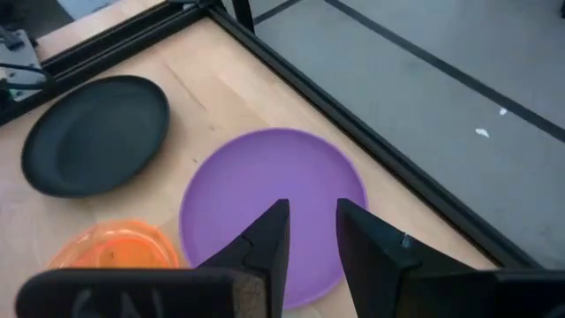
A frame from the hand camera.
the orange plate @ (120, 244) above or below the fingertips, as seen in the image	Below
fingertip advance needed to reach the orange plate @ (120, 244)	6.7 in
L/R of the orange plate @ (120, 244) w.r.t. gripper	Left
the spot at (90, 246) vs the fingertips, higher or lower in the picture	Lower
